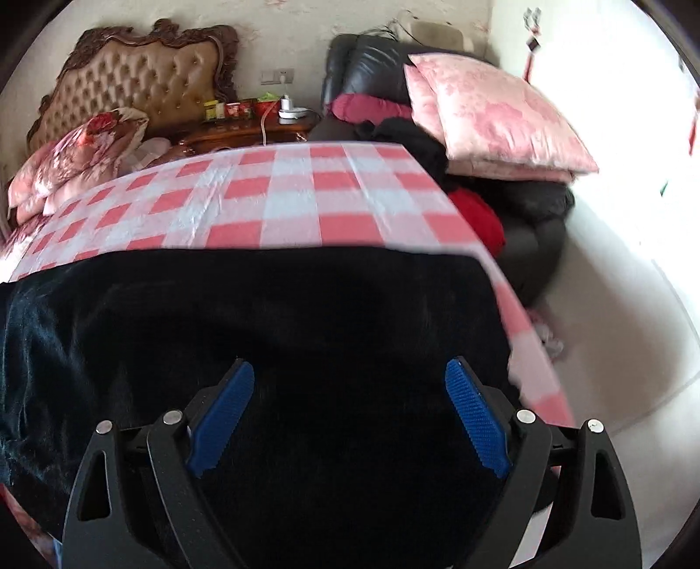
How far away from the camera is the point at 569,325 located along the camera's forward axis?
0.719 meters

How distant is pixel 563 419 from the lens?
0.461 feet

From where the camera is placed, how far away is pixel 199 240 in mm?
239

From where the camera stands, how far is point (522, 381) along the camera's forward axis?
0.163 m

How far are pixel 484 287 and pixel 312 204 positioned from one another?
0.199m

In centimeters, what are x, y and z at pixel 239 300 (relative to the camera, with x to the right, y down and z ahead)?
(-7.8, 0.7, 17.6)

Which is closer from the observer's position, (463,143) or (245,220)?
(245,220)

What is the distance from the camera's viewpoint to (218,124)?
0.980 m

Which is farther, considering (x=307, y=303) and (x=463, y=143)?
(x=463, y=143)

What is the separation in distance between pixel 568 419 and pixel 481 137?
66.5cm

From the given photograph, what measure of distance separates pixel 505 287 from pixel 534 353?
2.82 inches

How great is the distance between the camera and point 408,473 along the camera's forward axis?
11.7 centimetres

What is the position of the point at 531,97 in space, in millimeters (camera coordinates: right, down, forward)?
(554, -598, 531)

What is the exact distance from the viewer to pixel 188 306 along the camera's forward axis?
16.7 cm

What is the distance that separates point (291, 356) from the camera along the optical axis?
15.7 centimetres

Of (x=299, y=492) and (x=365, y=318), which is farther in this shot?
(x=365, y=318)

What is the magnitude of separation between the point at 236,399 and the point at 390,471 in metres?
0.087
